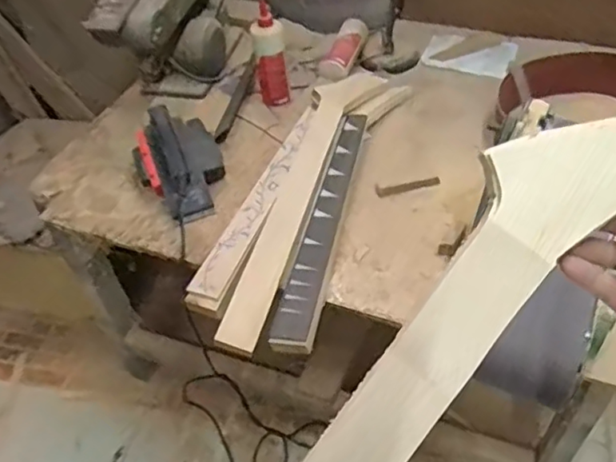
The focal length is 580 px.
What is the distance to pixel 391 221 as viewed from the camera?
40.92 inches

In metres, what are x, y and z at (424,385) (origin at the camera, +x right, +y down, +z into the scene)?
(0.076, 0.101, 0.374)

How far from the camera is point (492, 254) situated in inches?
14.06

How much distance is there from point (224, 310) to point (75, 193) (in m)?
0.451

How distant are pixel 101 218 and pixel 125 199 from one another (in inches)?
2.99

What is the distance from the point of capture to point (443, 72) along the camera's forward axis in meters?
1.312

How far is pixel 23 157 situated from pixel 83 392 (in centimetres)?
77.9

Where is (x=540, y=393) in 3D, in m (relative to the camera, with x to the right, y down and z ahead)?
(0.219, 0.153, 0.534)

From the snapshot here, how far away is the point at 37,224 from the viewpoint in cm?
158.7

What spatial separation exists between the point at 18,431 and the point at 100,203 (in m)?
0.791

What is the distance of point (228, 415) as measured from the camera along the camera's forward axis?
5.105 ft

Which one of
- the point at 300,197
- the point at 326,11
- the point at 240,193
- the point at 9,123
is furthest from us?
the point at 9,123

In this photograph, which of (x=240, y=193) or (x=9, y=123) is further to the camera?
(x=9, y=123)

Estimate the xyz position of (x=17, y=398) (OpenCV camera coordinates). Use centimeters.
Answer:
(-79.3, 45.9, 164.6)

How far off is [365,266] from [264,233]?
0.586 feet

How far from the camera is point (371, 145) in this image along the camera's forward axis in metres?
1.153

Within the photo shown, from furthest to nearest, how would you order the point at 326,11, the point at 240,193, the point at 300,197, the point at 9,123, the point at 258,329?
1. the point at 9,123
2. the point at 326,11
3. the point at 240,193
4. the point at 300,197
5. the point at 258,329

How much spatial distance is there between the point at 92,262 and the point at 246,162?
455 mm

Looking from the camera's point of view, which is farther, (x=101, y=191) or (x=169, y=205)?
(x=101, y=191)

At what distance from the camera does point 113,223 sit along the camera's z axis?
3.558ft

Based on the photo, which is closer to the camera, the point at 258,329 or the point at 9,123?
the point at 258,329

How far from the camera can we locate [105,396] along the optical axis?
1640 millimetres

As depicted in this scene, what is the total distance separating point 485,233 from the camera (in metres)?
0.356
